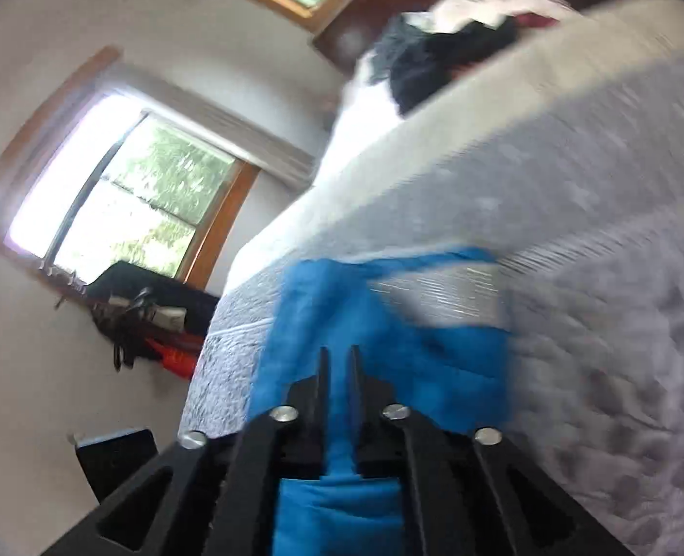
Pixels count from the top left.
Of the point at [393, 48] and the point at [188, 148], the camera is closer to the point at [393, 48].
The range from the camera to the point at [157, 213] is 1.77 m.
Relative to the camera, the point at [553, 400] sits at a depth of 0.12 m.
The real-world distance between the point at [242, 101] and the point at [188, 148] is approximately 0.63 m.
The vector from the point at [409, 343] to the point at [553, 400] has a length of 0.09 m.
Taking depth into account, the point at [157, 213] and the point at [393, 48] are 1.98 m apart.
